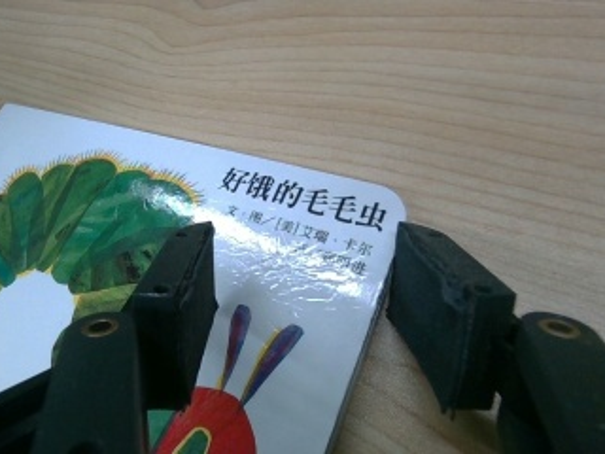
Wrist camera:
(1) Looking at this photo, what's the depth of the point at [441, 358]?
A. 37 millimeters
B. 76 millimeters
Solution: B
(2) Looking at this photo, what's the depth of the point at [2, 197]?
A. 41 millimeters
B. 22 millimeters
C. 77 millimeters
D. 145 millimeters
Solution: D
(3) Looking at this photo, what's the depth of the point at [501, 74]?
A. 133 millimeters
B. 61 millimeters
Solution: A
